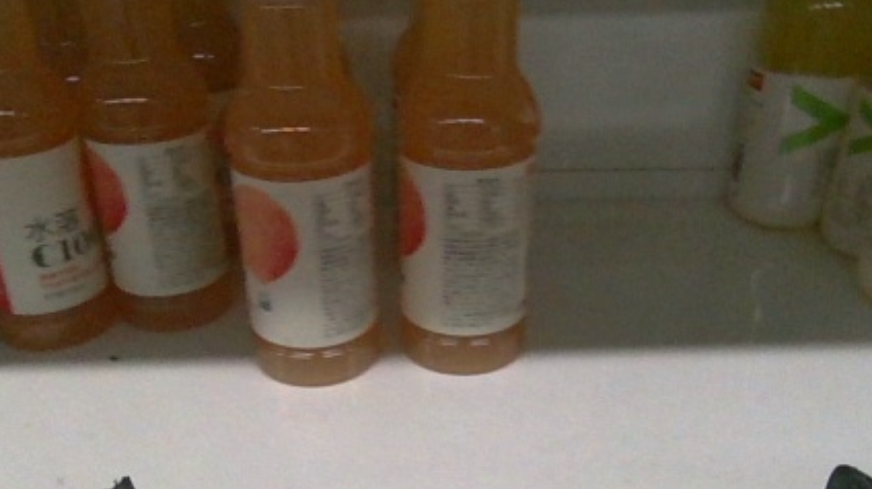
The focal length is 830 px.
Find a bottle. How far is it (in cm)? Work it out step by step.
Position in the image: (469, 116)
Opposite edges: (400, 142), (534, 151)
Apparent span = sqrt((534 - 400)^2 + (151 - 142)^2) = 134 px
Real span ≈ 5.8 cm
Distance from the camera = focal length * real span / apparent span = 830 * 5.8 / 134 = 35.9 cm
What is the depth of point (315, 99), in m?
0.341
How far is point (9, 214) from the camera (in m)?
0.386
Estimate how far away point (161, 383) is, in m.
0.402
